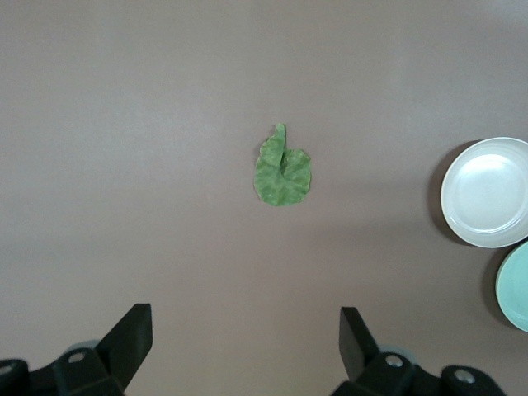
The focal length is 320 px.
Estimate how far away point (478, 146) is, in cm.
55.6
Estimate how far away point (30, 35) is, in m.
0.556
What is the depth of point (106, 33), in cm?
55.4
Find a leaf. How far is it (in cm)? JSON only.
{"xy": [283, 175], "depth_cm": 58.3}
